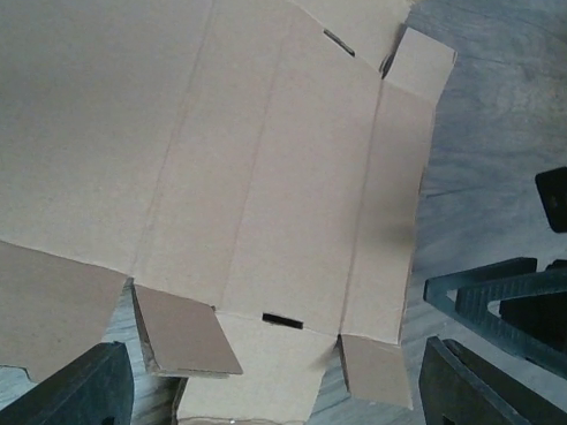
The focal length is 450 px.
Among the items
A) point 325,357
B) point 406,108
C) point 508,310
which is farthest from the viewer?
point 406,108

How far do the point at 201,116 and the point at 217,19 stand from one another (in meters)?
0.051

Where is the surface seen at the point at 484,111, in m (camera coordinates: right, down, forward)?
(0.175, -0.088, 0.392)

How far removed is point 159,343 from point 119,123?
0.093m

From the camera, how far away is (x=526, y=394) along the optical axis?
0.068 metres

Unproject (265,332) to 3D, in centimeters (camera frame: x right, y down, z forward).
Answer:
(-0.9, 6.3, 23.8)

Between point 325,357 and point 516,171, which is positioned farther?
point 516,171

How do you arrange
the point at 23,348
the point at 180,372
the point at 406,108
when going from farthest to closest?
the point at 406,108, the point at 180,372, the point at 23,348

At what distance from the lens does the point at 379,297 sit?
0.293m

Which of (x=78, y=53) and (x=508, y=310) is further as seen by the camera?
(x=508, y=310)

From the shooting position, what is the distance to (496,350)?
0.400 m

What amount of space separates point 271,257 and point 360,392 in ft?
0.293

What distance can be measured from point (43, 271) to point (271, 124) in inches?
5.86

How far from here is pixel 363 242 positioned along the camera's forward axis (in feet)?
0.979

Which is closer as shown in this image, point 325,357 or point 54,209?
point 54,209

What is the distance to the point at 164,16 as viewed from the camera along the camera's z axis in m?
0.201

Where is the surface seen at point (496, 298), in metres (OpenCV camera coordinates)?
(0.115, 0.047, 0.245)

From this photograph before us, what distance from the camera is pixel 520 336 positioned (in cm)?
23.9

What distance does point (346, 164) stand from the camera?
0.298 m

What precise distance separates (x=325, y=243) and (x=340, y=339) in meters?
0.057

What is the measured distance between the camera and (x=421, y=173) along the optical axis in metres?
0.341

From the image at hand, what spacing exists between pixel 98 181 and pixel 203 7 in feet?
0.328

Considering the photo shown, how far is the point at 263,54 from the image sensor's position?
0.829ft
